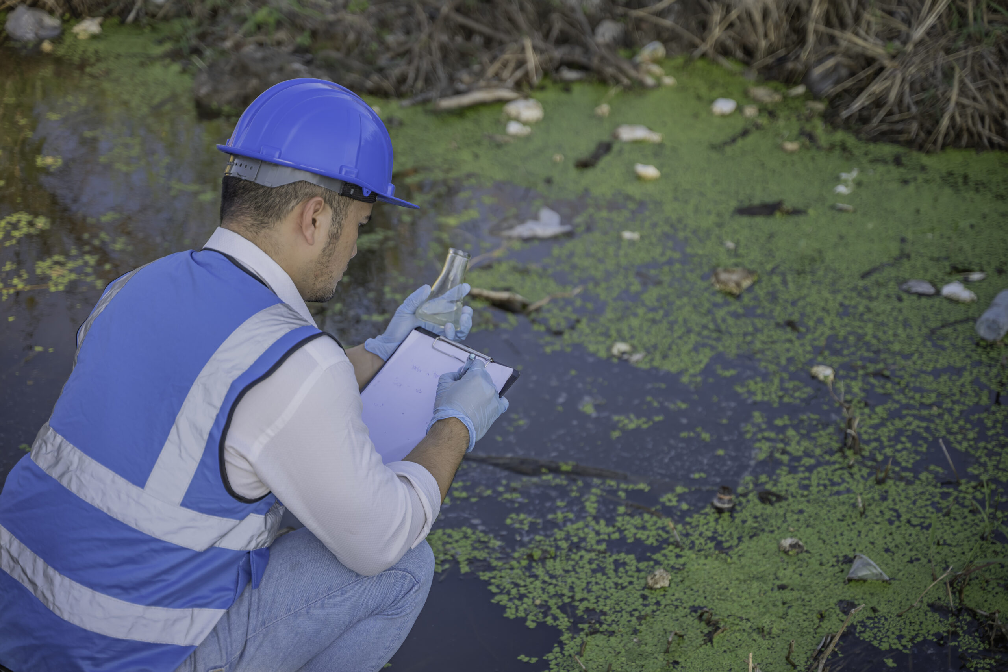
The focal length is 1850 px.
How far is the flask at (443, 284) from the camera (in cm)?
275.0
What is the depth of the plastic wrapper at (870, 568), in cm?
365.0
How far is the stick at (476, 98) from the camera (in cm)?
680.0
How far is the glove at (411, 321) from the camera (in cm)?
276.0
